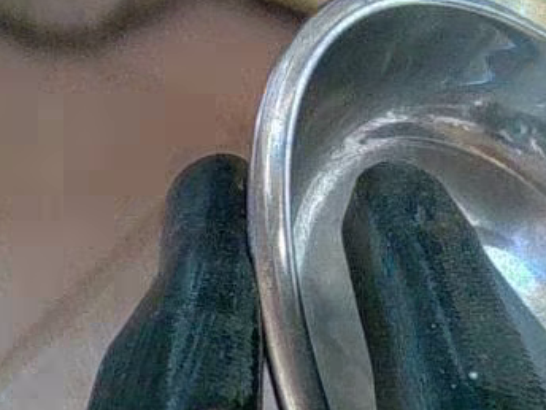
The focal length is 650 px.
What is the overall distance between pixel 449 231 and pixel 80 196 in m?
0.155

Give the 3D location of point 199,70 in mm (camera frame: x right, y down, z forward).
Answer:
(-33, -59, 280)

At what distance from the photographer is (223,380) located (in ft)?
0.202

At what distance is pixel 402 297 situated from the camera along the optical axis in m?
0.070

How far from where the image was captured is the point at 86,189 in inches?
8.24

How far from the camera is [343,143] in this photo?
14.9cm

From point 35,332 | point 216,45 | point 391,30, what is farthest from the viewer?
point 216,45

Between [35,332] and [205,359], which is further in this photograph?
[35,332]

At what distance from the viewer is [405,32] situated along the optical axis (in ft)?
0.469

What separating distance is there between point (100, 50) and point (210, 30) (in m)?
0.059

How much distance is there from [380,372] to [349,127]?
0.284ft

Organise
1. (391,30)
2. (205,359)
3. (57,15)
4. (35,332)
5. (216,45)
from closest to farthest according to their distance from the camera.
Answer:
(205,359)
(391,30)
(35,332)
(57,15)
(216,45)

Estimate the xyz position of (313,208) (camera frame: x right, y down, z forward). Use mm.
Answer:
(9, 1, 139)

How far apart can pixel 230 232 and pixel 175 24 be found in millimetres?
246

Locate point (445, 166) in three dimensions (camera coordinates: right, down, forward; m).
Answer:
(0.047, -0.011, 0.173)

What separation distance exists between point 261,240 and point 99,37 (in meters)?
0.226

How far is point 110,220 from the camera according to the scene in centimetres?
20.3

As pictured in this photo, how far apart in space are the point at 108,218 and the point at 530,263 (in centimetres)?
12.7

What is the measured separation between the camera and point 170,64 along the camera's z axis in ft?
0.913

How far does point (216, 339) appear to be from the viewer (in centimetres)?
6.4

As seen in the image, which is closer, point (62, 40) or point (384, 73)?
point (384, 73)

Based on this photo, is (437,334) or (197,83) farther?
(197,83)

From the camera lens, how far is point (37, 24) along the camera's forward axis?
25.0 cm
